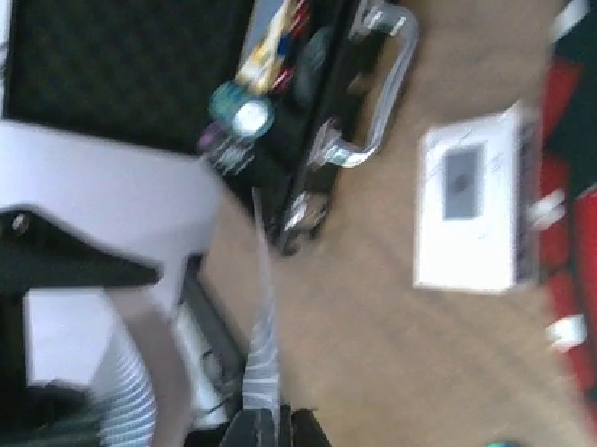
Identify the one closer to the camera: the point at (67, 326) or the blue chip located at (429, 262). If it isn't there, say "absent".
absent
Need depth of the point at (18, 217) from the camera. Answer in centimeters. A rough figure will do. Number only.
22
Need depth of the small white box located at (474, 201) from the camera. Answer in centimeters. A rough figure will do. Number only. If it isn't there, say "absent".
30
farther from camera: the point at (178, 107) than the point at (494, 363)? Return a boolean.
true
